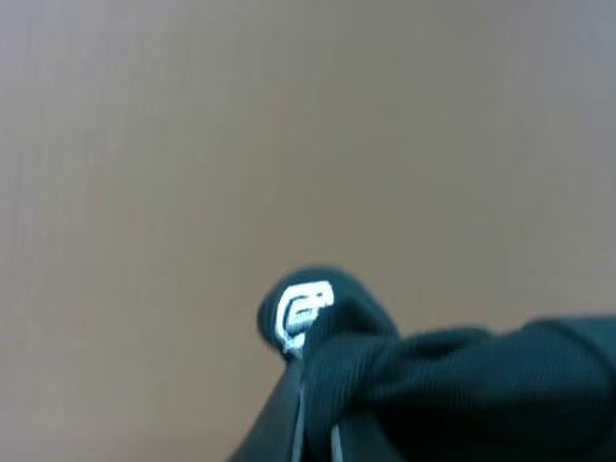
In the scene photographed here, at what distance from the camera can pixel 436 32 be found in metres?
0.36

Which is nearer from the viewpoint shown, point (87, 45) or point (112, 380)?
point (87, 45)

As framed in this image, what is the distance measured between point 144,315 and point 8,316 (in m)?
0.10

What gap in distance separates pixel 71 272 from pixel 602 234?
1.735ft

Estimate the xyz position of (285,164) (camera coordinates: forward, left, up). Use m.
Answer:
(0.360, 0.019, 0.057)

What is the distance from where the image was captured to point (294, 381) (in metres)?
0.08

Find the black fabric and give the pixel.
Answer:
(515, 386)

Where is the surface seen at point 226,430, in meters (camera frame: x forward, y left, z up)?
(0.407, 0.079, -0.195)

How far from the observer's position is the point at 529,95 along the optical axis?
390 mm

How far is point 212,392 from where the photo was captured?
1.295 ft

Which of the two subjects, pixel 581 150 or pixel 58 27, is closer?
pixel 58 27

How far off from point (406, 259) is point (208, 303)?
7.48 inches

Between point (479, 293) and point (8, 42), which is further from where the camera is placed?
point (479, 293)

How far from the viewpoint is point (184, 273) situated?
364mm

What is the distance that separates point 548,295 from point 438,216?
0.17 m

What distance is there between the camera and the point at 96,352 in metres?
0.36

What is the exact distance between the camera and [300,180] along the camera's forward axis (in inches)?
14.40

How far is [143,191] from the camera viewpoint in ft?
1.12
